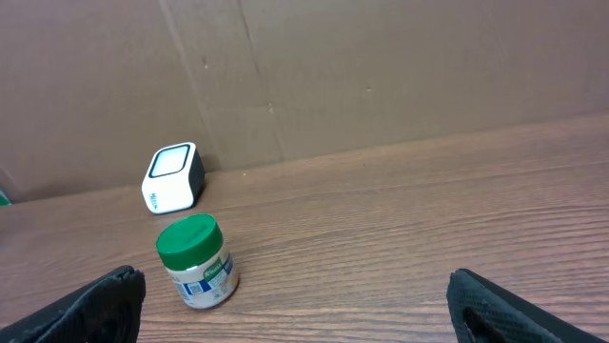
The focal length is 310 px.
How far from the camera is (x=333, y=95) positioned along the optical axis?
58.3cm

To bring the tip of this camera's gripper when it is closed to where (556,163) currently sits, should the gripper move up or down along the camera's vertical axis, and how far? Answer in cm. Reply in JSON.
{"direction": "up", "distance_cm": 4.4}

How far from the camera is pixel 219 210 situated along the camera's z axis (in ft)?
1.740

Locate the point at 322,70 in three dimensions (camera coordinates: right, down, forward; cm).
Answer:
(3.7, -18.1, 56.5)

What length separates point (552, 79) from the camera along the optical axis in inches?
20.45

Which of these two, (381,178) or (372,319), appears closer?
(372,319)

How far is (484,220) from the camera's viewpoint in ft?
1.185

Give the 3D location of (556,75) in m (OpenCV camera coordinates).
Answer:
(0.429, -0.159, 0.516)

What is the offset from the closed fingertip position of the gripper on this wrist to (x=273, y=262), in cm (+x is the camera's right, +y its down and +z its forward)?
(-3.5, 7.9, 28.7)

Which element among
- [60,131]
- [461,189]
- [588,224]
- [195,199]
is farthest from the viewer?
[60,131]

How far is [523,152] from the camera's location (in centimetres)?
47.0

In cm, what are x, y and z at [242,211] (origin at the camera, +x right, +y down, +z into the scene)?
(-9.8, 6.9, 50.9)

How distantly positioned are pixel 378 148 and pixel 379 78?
0.131m

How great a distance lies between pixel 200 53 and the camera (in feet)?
1.903

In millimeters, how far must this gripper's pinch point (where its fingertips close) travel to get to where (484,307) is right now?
49

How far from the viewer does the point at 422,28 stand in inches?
20.09

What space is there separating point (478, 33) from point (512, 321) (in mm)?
562

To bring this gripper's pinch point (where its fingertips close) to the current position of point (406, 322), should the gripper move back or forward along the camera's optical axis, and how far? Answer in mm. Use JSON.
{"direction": "forward", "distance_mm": 176}

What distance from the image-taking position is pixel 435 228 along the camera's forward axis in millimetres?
369

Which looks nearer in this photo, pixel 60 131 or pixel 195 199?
pixel 195 199

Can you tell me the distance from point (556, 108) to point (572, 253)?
36.3 cm

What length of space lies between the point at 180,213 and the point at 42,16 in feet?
1.547

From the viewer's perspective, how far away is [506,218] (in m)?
0.354

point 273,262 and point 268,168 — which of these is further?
point 268,168

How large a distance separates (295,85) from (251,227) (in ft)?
0.922

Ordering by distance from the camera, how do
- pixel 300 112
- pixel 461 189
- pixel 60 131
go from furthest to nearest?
pixel 60 131 → pixel 300 112 → pixel 461 189

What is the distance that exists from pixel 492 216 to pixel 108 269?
52.5 cm
